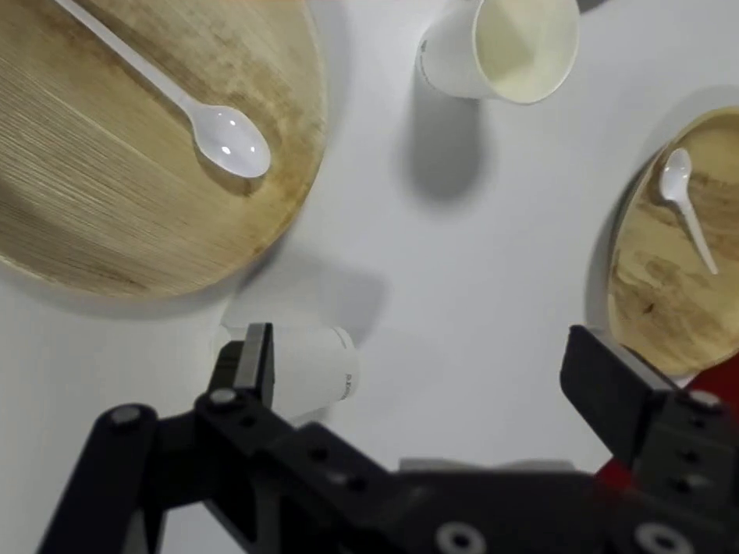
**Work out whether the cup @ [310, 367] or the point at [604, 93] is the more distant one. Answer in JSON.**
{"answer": "point at [604, 93]"}

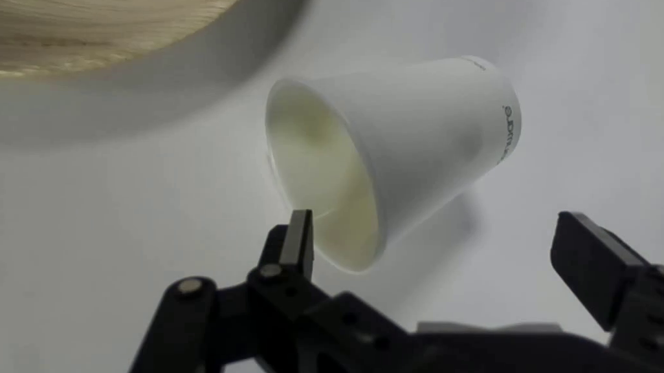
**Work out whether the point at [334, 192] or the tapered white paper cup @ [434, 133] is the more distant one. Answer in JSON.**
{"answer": "point at [334, 192]"}

